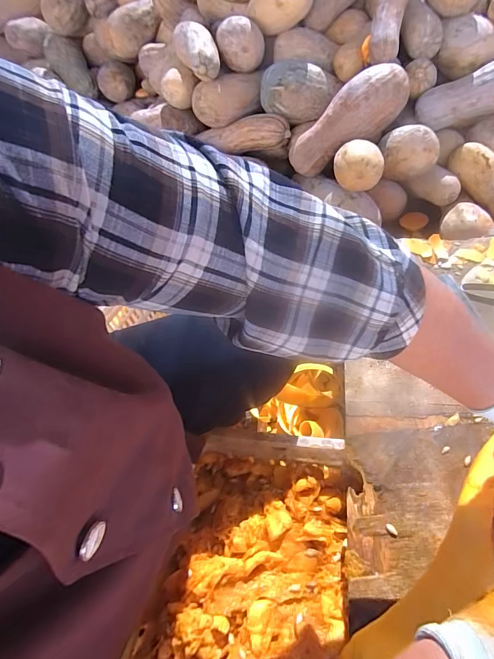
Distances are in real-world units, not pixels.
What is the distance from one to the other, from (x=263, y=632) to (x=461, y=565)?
0.257 m

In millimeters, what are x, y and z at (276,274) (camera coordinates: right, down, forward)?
(21, -34, 209)

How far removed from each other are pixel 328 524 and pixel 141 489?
1.243 ft

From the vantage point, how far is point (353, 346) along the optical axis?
0.819 ft

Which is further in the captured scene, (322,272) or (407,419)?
(407,419)

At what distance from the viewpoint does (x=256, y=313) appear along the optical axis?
217 mm

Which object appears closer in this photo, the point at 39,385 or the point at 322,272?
the point at 39,385

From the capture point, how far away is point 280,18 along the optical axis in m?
1.136

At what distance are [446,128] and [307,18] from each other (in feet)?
2.073

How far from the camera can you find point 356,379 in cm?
54.5

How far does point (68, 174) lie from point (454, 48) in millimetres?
1530

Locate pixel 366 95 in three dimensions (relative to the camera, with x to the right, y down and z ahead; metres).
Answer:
(0.379, -0.729, 0.998)

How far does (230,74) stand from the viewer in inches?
47.75

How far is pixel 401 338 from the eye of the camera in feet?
0.832

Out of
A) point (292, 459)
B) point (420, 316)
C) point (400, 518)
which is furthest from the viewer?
point (292, 459)

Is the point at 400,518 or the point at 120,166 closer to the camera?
the point at 120,166

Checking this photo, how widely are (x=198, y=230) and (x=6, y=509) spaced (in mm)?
132

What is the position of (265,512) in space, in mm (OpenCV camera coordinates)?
(36, 251, 512)

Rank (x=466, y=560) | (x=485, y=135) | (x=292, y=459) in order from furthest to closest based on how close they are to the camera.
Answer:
(x=485, y=135)
(x=292, y=459)
(x=466, y=560)

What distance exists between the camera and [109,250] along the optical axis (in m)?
0.169

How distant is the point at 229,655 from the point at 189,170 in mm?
518

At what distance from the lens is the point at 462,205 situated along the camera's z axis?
0.988 metres

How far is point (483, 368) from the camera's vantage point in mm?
259
